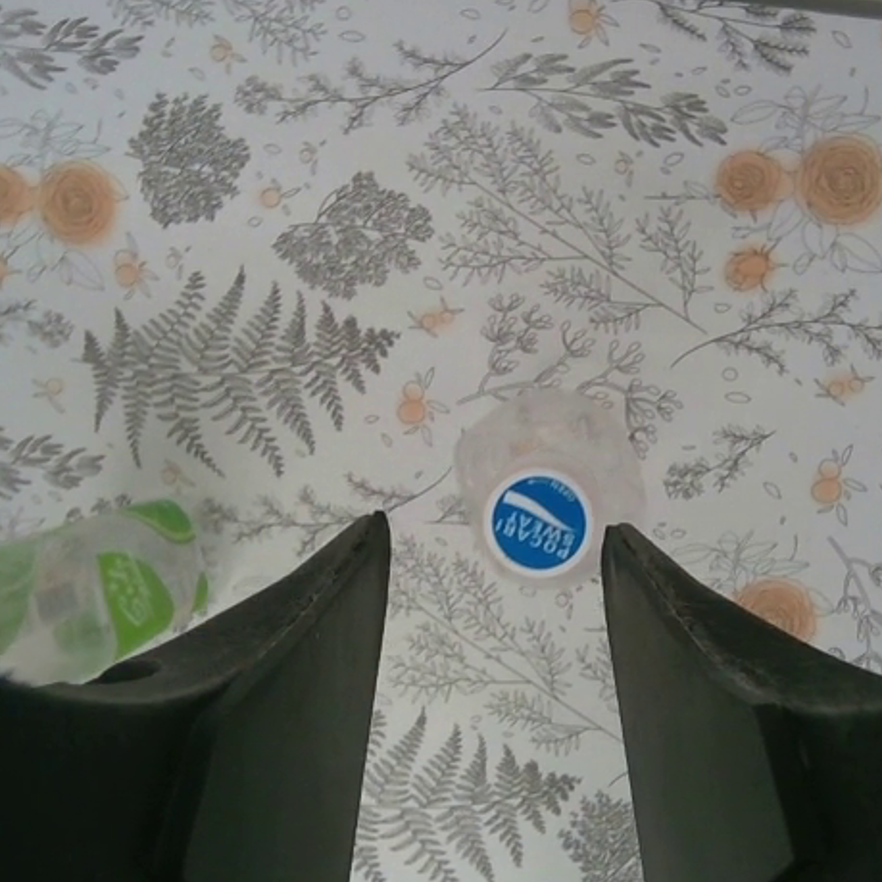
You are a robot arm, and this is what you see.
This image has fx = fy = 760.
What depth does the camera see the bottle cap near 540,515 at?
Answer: 0.195 m
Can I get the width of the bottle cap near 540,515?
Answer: 0.028 m
